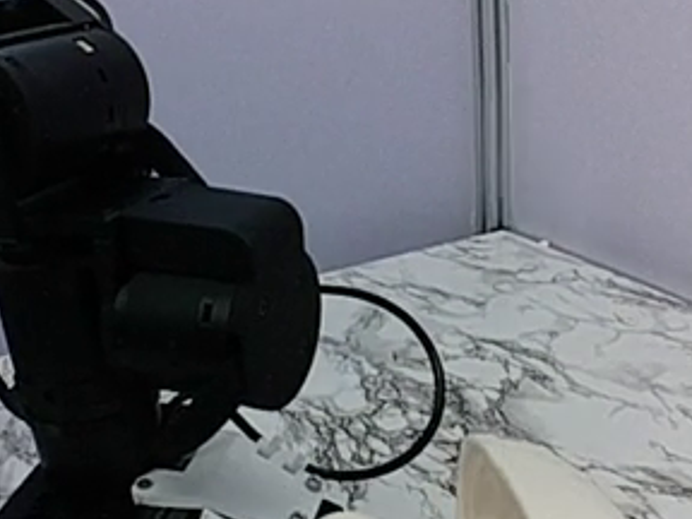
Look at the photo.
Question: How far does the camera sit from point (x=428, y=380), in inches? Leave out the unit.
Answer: 24.3

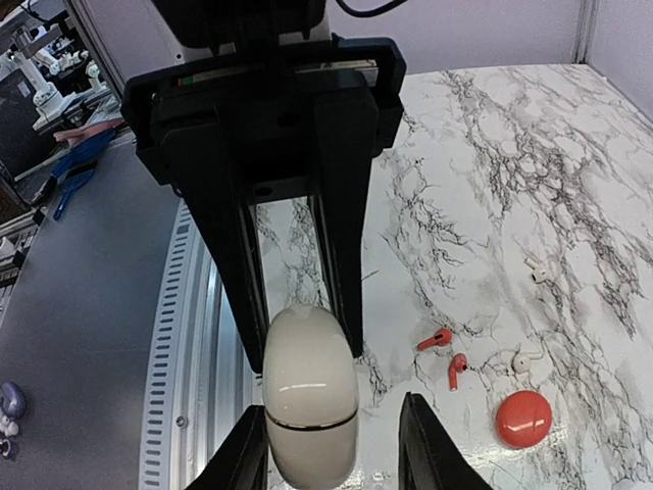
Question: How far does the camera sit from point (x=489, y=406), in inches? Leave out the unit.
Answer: 10.0

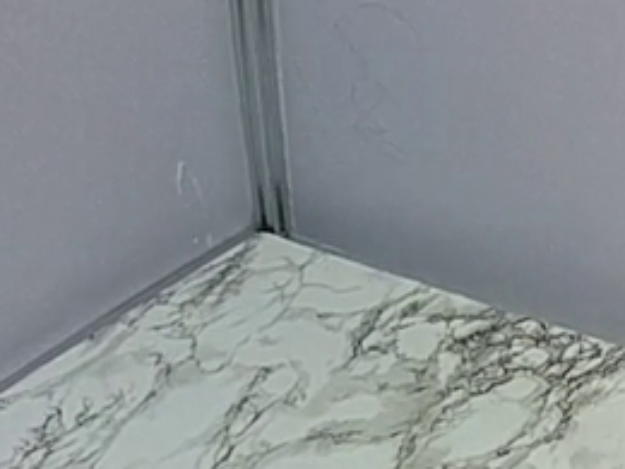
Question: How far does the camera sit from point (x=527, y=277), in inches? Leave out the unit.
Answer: 29.6

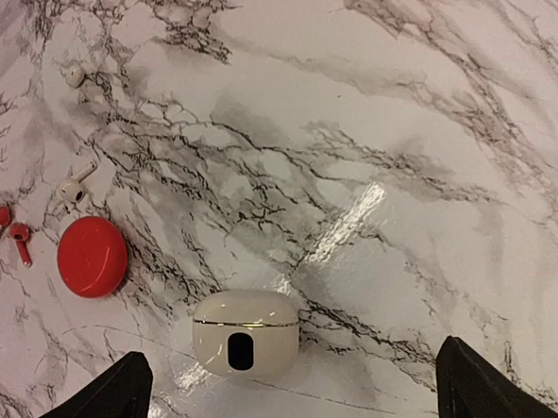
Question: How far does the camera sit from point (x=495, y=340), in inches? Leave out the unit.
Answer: 6.0

